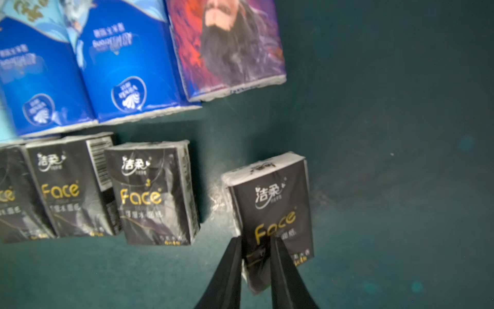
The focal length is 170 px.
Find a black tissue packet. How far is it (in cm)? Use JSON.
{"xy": [67, 160], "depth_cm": 10.6}
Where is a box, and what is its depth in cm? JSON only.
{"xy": [229, 50], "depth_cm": 8.5}
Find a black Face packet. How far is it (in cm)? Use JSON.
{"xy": [266, 188], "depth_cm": 9.0}
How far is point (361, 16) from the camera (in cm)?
10.0
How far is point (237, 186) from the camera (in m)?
0.08
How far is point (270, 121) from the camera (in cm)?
11.5
